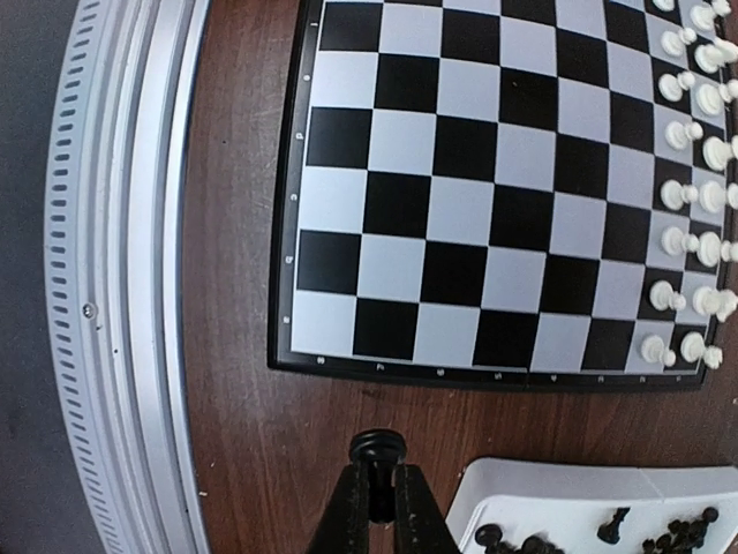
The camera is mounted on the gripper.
Find the depth of the surface at (200, 215). Around 213 millimetres
Checking: how far is the surface at (665, 274) from my camera right now? Around 183 millimetres
How much distance separates the camera from the surface at (551, 304)? Around 191 millimetres
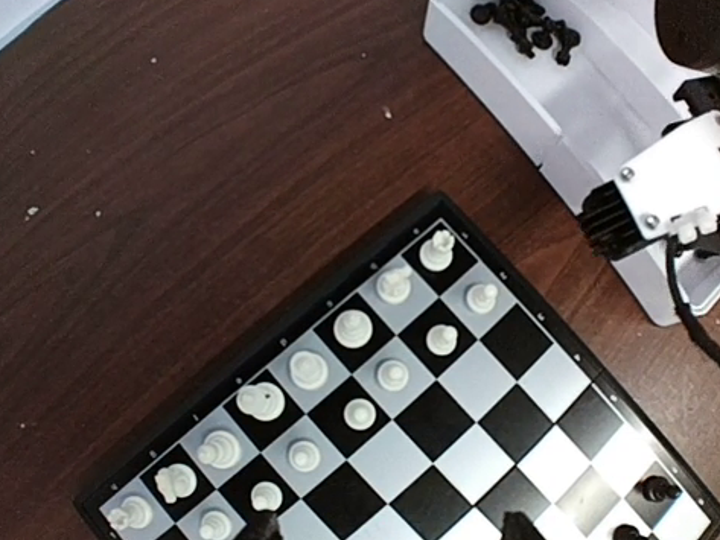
Find the depth of the surface at (73, 356). Around 277 millimetres
Checking: how far is the surface at (363, 489) from my camera right now? Around 246 millimetres
How much distance separates the camera from the surface at (486, 123)? Around 326 millimetres
